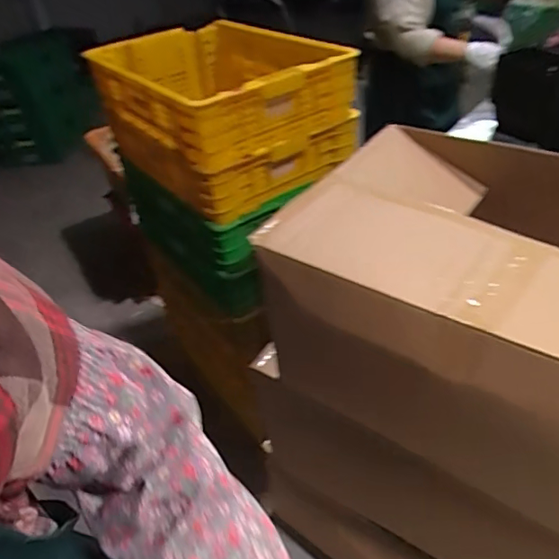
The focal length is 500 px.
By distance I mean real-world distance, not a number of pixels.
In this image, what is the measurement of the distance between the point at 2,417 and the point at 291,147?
0.905m

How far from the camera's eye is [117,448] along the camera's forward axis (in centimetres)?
33.5

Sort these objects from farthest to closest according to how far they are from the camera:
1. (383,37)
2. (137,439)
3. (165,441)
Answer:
(383,37) → (165,441) → (137,439)

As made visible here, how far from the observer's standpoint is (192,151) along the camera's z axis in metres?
0.943

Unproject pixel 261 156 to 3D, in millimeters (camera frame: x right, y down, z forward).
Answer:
(-35, -243, 1001)

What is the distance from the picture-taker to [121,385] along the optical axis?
1.119 ft

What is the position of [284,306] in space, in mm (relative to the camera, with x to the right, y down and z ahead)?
(7, 40, 761)

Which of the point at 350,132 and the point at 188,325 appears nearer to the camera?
the point at 350,132

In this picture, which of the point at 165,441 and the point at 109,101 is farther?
the point at 109,101

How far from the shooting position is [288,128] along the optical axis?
1.017 metres

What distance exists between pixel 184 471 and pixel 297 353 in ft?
1.412

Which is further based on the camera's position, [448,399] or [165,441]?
[448,399]

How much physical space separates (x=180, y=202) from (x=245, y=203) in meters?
0.188

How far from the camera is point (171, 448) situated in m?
0.381

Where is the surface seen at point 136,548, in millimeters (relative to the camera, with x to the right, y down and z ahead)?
(-116, 217, 407)

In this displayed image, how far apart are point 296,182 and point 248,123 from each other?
205 millimetres

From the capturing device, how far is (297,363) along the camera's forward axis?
2.716 ft

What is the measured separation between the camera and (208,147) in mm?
927

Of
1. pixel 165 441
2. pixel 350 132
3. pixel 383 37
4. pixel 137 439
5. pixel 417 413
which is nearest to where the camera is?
pixel 137 439

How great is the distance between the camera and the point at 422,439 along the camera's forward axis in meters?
0.725

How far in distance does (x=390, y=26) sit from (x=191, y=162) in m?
1.080

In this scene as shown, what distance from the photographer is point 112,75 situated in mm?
1074

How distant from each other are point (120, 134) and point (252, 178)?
42.0cm
